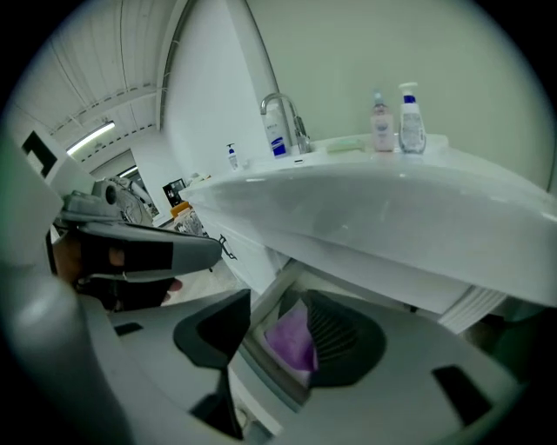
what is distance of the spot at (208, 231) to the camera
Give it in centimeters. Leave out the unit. 70.1
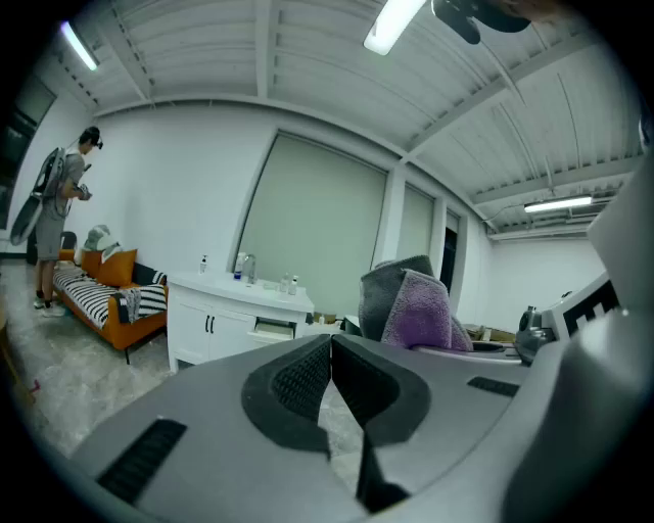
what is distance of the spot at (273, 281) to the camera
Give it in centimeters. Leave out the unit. 156.9
